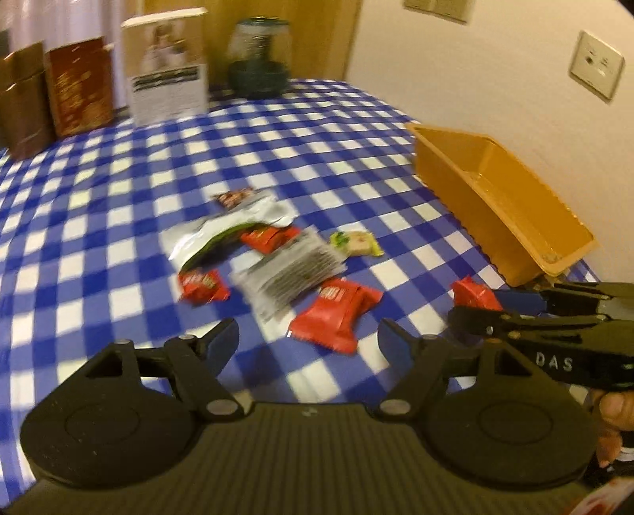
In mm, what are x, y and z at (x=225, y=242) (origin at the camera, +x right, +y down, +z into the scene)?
(-70, -7, 245)

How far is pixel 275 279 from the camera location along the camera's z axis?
21.4cm

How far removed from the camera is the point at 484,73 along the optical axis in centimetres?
39.4

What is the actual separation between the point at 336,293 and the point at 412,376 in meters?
0.14

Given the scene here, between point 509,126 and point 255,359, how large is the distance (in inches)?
20.77

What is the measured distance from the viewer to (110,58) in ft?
1.05

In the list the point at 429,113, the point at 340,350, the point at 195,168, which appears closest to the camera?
the point at 340,350

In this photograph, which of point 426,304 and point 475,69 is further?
point 475,69

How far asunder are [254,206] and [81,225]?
0.19 meters

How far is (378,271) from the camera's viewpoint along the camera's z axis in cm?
26.0

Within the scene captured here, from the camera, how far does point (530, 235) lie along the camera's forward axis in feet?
1.13

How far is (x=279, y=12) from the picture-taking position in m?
0.49

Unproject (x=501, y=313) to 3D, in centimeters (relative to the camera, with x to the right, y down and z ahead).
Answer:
(11.7, 3.8, 14.9)

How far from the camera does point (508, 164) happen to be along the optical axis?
39.3cm

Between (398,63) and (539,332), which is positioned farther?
(398,63)

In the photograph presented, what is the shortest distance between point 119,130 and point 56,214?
0.711ft

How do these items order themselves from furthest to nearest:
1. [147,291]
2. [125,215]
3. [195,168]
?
[195,168]
[125,215]
[147,291]

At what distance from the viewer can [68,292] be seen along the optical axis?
0.627ft

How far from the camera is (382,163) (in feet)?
1.32

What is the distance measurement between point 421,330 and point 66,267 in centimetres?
32.1

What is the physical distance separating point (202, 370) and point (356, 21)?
815 millimetres

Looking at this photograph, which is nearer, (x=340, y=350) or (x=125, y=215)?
(x=340, y=350)

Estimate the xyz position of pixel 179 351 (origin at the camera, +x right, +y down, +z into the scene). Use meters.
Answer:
(-0.042, 0.033, 0.085)
